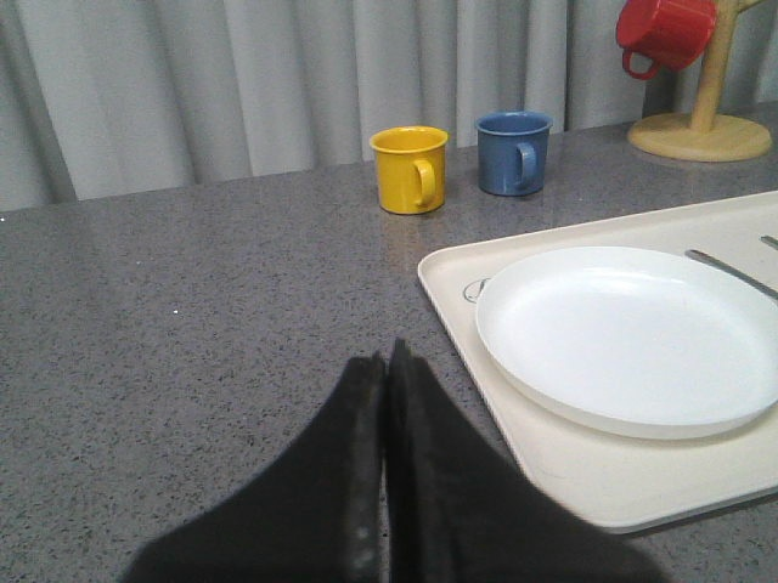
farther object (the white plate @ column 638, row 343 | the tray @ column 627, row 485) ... white plate
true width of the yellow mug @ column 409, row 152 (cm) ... 7
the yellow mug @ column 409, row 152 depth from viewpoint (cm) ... 56
